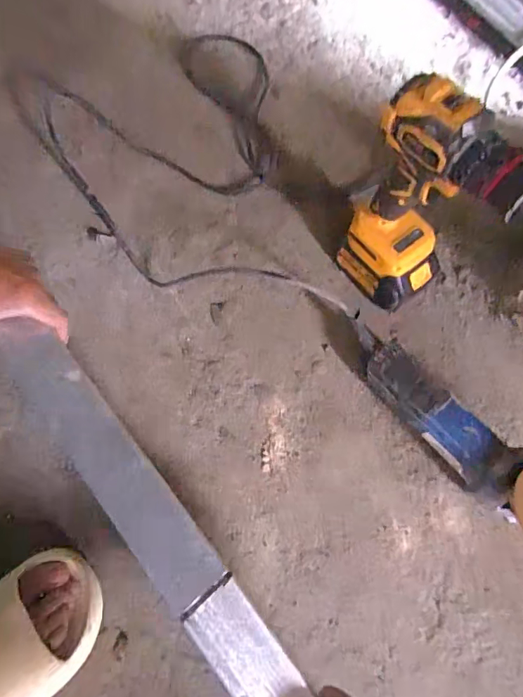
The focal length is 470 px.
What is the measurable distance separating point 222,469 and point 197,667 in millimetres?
199

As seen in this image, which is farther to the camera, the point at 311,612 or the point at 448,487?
the point at 448,487

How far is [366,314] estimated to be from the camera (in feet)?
1.962

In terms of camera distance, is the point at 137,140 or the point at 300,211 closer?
the point at 300,211

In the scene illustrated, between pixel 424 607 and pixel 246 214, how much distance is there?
1.675 ft

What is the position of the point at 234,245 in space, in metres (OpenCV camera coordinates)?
(-0.037, -0.132, 0.617)

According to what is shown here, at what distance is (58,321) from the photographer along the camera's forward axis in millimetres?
418

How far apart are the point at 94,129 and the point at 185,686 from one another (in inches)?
28.25

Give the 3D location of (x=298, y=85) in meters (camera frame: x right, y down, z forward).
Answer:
(0.053, -0.392, 0.732)

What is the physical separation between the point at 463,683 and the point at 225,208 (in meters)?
0.609

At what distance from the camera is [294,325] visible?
59.3 centimetres

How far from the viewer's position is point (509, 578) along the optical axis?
0.503 metres

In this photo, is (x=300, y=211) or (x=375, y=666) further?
(x=300, y=211)

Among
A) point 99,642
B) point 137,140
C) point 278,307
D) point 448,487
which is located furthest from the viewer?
point 137,140

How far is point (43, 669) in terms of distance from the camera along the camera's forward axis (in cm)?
41.4

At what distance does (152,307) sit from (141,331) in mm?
34

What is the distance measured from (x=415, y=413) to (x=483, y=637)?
0.236m

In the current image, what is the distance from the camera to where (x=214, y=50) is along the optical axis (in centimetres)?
74.0

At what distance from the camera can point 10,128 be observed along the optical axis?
2.204 ft

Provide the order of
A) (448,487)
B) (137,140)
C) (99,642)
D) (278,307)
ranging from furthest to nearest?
(137,140) > (278,307) > (448,487) > (99,642)

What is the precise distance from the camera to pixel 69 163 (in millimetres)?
662

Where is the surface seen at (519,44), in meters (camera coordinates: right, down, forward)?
(0.349, -0.412, 0.683)

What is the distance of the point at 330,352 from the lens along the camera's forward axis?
0.583m
